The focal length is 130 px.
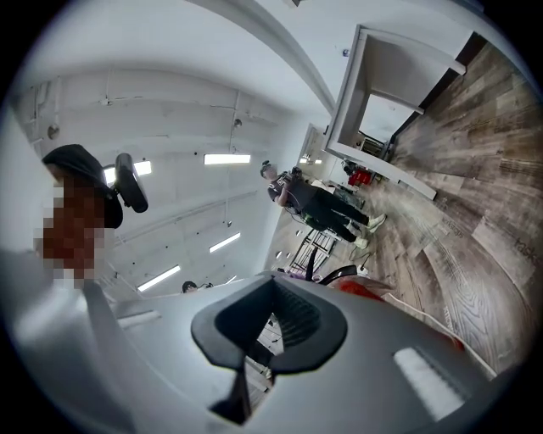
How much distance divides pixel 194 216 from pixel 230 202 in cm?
117.3

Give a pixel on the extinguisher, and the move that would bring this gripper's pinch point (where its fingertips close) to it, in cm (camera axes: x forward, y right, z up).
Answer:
(361, 292), offset (5.3, 14.1, -6.8)

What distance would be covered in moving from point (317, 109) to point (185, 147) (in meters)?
2.715

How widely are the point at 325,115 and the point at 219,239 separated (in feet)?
16.629

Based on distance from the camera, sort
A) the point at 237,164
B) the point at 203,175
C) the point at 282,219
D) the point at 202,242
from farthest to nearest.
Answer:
the point at 282,219 > the point at 202,242 > the point at 237,164 > the point at 203,175

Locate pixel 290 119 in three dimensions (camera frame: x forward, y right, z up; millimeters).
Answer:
(3048, 432, 2633)

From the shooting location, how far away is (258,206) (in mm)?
4937

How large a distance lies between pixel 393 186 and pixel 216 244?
4024mm

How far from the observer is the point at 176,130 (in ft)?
5.630

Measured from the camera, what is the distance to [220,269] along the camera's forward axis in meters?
5.761

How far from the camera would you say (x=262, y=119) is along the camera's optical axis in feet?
9.212

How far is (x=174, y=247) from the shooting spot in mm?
3099

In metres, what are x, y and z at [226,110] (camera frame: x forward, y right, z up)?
(2.110, -0.999, 2.130)

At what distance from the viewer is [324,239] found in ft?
14.237

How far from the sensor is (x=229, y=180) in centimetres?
340.6

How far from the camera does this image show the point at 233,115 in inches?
85.06

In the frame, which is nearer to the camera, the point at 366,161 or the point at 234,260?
the point at 366,161

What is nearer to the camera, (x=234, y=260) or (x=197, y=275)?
(x=197, y=275)
